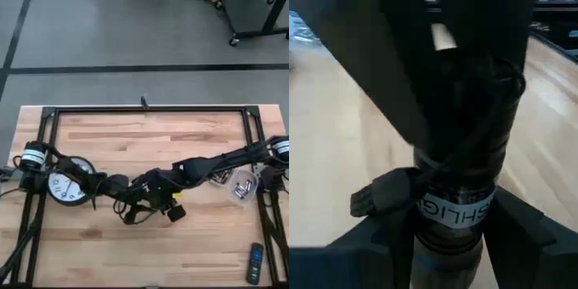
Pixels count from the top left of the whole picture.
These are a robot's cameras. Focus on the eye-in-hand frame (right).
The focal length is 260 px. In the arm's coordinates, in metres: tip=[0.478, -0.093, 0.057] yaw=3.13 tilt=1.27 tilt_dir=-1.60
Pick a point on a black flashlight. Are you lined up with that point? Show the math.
Black flashlight: pixel (458, 192)
Spot straight below the gripper: (438, 256)
Error right in the image ≈ -0.002 m
Error up in the image ≈ -0.026 m, ignoring height (the point only appears above the landing spot because of the viewpoint)
Image right, in the arm's axes = (cos(yaw), sin(yaw)) = (cos(3.13), sin(3.13)) = (-1.000, 0.012)
Image up, in the arm's axes = (-sin(yaw), cos(yaw)) = (-0.012, -1.000)
Move = error right × image right + error up × image up = -0.002 × (-1.000, 0.012) + (-0.026) × (-0.012, -1.000) = (0.002, 0.026) m
Goal = tip + move = (0.478, -0.093) + (0.002, 0.026) = (0.480, -0.067) m
Distance to move = √(0.002² + 0.026²) = 0.026 m
Lined up (within 0.02 m)? 0.026 ≥ 0.02, so no
